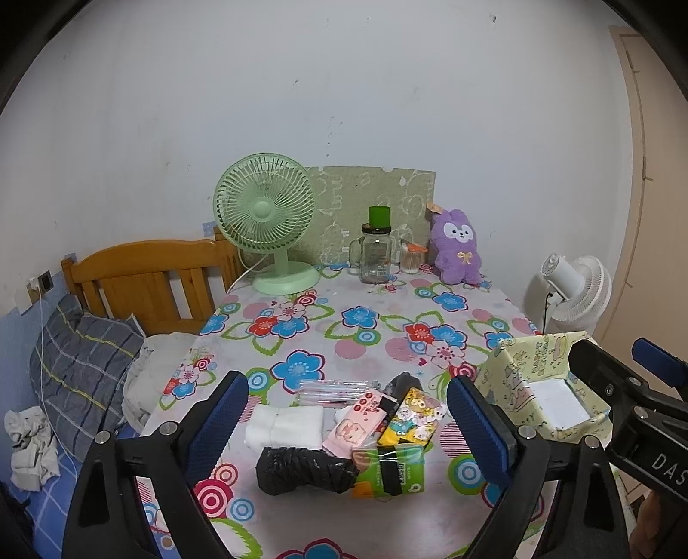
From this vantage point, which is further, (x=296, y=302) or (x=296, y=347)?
(x=296, y=302)

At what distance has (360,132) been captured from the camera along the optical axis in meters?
0.599

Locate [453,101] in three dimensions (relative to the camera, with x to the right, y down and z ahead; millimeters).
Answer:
(300, -562, 545)

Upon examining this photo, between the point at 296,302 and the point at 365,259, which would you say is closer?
the point at 296,302

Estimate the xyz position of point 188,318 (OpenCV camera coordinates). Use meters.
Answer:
(-0.564, 0.064, 0.826)

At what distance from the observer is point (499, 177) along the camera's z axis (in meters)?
0.653

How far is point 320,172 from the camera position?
64.9 centimetres

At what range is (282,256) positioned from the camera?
2.078 feet

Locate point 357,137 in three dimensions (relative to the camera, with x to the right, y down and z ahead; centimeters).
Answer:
(3.0, -43.2, 60.6)

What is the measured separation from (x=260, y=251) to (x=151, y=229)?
494 mm

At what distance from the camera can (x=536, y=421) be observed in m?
0.186

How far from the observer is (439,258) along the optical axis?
66.5 cm

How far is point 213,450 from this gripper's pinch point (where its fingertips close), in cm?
7.6

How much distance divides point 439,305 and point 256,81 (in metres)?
0.756

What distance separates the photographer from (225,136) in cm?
57.5

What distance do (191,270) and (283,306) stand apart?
0.399m

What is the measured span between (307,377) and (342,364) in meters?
0.060

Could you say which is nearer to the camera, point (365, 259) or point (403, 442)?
point (403, 442)

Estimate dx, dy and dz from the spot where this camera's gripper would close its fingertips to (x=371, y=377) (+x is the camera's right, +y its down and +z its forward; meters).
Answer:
(0.037, 0.079, 0.248)

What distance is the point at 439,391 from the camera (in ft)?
1.133

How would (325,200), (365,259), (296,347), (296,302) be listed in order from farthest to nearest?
(325,200), (365,259), (296,302), (296,347)

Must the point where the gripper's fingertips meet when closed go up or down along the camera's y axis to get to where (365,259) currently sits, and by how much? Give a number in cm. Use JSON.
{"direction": "up", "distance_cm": 13.3}

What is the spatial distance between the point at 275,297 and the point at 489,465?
57.4 cm

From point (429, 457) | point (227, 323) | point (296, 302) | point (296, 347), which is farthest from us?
point (296, 302)

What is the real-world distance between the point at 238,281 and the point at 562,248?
1.140 m

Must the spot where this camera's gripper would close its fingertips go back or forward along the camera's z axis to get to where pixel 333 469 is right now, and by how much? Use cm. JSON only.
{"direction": "forward", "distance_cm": 7.5}

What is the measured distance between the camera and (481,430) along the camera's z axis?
74 millimetres
